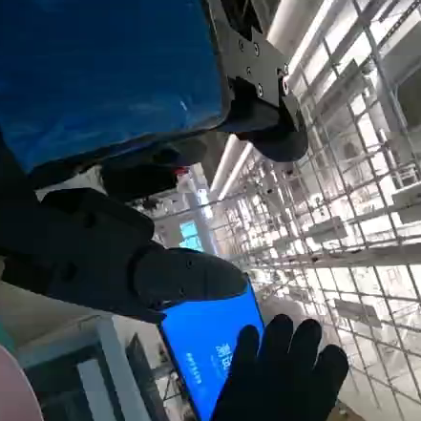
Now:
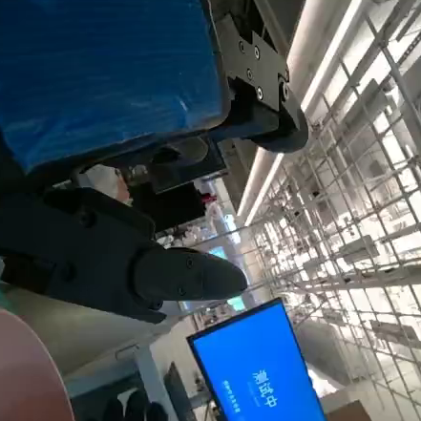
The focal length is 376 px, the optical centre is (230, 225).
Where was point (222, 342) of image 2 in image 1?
[187, 315]
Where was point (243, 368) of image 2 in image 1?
[207, 342]
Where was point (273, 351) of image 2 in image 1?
[237, 325]
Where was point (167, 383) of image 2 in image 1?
[129, 353]
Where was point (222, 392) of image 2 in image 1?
[185, 364]
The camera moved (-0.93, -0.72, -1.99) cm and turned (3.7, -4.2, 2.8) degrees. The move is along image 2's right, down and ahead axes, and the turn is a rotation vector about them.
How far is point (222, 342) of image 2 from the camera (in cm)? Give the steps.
Same point in image 1: (187, 315)
Lens distortion: small
Corrected for the turn = (187, 315) rotated by (-3.7, 4.2, -2.8) degrees = (219, 342)
Disparity in x = 219 − 222 = -3 px, too small to triangulate
Depth by eye ≈ 116.0 cm
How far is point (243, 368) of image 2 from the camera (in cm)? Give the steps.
Same point in image 1: (207, 342)
Lens distortion: small
Corrected for the turn = (207, 342) rotated by (-3.7, 4.2, -2.8) degrees = (241, 369)
Disparity in x = 241 − 243 = -2 px, too small to triangulate
Depth by eye ≈ 117.2 cm
